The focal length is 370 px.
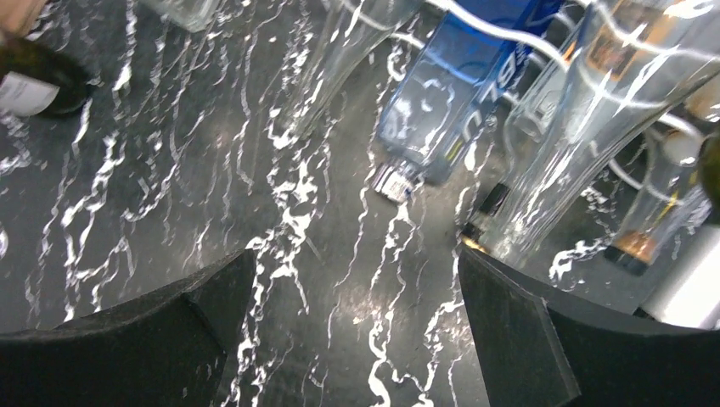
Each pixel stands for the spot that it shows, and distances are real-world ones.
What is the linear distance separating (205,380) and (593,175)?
0.207 meters

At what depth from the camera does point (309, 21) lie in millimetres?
362

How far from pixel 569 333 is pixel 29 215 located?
0.527 meters

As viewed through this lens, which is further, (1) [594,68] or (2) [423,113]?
(2) [423,113]

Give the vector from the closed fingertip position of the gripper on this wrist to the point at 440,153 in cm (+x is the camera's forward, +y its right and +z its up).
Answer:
(12.8, 6.2, 6.0)

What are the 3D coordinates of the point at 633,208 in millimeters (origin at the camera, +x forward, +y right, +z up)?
(274, 206, -1)

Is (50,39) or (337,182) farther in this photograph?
(50,39)

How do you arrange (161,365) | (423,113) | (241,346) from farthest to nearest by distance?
(241,346), (423,113), (161,365)

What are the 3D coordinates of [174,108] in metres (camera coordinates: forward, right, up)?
(0.381, -0.194, 0.103)

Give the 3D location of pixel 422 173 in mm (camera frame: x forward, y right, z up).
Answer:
(296, 50, 27)

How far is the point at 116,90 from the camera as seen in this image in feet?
1.279

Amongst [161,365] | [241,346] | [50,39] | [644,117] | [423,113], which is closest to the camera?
[161,365]

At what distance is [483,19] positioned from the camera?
262 millimetres

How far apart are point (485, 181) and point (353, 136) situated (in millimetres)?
130

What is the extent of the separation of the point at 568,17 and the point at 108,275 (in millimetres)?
509

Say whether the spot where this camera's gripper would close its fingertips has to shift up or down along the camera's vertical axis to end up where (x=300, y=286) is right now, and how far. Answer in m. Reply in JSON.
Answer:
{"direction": "down", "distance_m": 0.058}

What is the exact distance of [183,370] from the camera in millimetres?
89

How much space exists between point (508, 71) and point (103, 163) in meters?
0.410

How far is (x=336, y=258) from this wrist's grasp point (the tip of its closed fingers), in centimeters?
21.1

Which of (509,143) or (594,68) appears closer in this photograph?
(594,68)

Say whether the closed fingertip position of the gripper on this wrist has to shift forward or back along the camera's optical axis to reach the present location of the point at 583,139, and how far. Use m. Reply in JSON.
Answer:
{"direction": "forward", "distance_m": 0.048}

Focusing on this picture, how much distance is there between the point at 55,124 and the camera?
40.0 centimetres

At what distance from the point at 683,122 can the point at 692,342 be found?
34.1cm

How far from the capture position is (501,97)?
1.017ft

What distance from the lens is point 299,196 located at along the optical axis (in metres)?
0.360

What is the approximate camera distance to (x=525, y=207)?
20.2cm

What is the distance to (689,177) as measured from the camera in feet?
0.869
